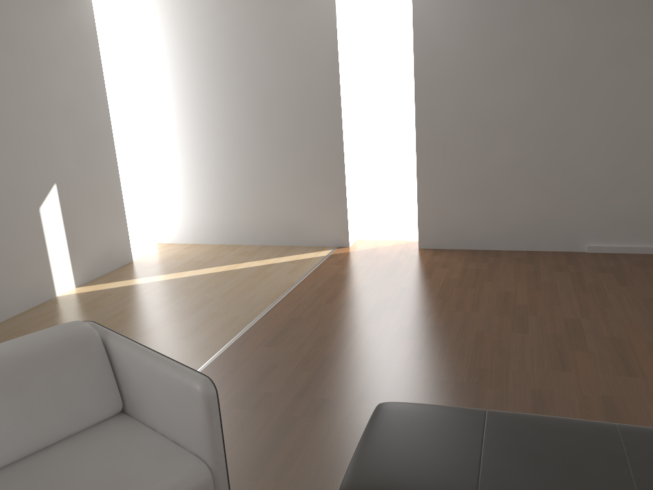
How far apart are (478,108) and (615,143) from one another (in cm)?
117

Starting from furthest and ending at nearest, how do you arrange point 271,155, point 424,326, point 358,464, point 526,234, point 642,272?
point 271,155 → point 526,234 → point 642,272 → point 424,326 → point 358,464

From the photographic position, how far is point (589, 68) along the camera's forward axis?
4.74m

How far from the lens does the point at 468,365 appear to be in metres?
3.19

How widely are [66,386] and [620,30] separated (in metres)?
4.72

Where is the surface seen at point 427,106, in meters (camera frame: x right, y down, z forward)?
(0.92, -1.26, 5.22)

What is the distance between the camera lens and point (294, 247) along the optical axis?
5.96 metres

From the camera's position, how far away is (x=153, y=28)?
5.86 m

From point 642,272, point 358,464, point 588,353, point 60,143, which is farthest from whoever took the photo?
point 60,143

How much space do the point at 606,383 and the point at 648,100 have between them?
2837mm

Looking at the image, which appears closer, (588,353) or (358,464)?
(358,464)

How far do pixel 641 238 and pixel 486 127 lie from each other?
1.64m

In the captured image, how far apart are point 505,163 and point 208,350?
313 cm

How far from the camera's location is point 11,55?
14.4 ft

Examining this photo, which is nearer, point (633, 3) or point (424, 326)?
point (424, 326)

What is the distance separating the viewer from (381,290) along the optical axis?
4.49m

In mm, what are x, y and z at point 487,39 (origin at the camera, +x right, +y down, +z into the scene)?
(1380, -1766, 4919)

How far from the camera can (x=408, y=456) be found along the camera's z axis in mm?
1880

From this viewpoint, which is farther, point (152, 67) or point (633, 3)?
point (152, 67)

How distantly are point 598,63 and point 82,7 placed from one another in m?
4.47

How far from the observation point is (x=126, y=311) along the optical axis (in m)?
4.41

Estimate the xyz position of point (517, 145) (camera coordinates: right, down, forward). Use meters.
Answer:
(1.69, -0.88, 5.07)

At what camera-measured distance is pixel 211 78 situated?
5.81 m
